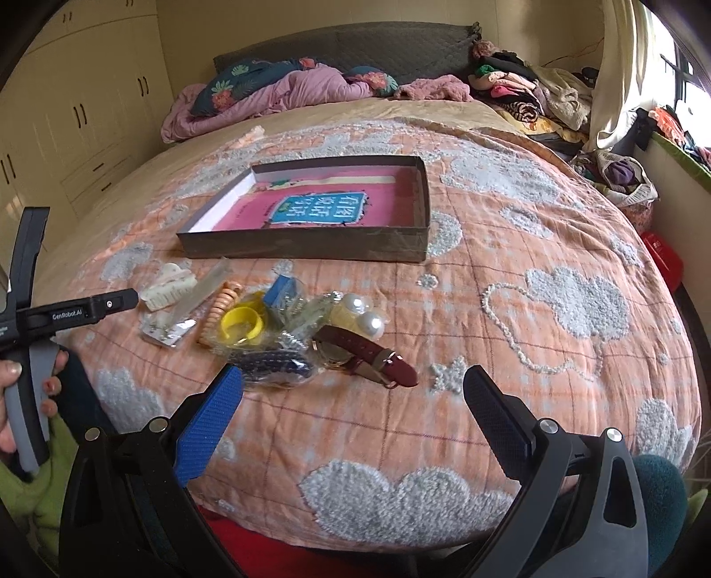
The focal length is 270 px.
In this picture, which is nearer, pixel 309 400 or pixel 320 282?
pixel 309 400

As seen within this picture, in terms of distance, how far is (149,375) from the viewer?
20.6 centimetres

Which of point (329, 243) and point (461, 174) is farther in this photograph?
point (461, 174)

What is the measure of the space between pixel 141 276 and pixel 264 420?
296mm

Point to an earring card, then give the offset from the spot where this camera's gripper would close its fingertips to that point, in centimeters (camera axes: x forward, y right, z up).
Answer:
(167, 331), offset (9.6, -18.6, -0.4)

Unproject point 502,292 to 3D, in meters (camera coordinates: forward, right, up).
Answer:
(0.225, 0.138, -0.001)

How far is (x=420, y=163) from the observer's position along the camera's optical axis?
384 millimetres

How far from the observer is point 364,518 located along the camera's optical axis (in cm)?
14.3

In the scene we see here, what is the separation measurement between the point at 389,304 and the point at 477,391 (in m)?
0.146

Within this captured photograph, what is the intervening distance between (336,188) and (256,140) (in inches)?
21.42

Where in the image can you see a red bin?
(665, 262)

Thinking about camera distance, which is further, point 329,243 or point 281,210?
point 281,210

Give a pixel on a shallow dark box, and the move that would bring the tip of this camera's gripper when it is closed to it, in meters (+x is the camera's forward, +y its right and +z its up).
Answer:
(307, 247), offset (0.144, -0.048, 0.082)

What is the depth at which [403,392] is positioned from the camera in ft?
0.594

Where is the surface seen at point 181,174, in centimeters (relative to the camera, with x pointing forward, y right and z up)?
(64.6, -51.3, 35.3)

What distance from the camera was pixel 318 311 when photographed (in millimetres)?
221

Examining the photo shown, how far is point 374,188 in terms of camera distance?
39.0 cm

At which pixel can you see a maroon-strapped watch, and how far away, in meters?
(369, 356), 0.162 meters

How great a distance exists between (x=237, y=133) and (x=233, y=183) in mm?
868

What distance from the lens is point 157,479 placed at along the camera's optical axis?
0.144 feet

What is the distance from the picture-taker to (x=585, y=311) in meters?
0.202
